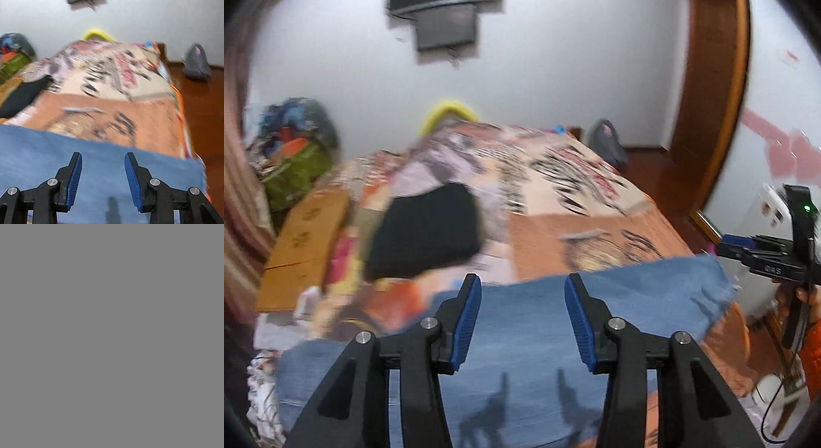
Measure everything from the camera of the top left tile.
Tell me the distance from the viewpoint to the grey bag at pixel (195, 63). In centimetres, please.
116.1 centimetres
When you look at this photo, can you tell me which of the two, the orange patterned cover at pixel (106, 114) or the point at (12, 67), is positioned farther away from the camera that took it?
the point at (12, 67)
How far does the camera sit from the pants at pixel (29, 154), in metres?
0.220 metres
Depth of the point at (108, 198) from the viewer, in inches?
6.7 inches
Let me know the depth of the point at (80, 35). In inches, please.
54.9 inches
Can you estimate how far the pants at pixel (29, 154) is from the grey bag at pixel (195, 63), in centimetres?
152.4 centimetres
